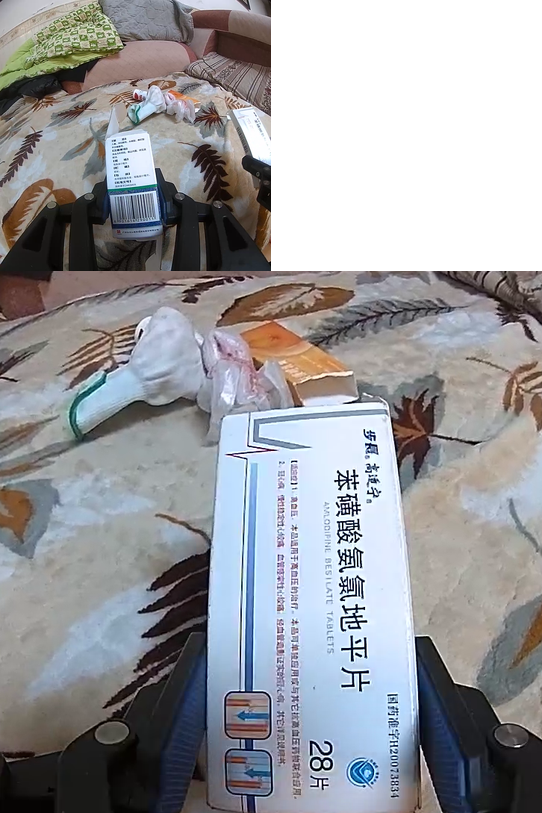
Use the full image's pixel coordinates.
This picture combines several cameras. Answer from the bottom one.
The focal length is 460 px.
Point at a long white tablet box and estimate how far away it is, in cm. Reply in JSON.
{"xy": [313, 609], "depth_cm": 10.4}
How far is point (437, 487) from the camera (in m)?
0.239
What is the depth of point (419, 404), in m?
0.304
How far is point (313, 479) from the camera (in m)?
0.117
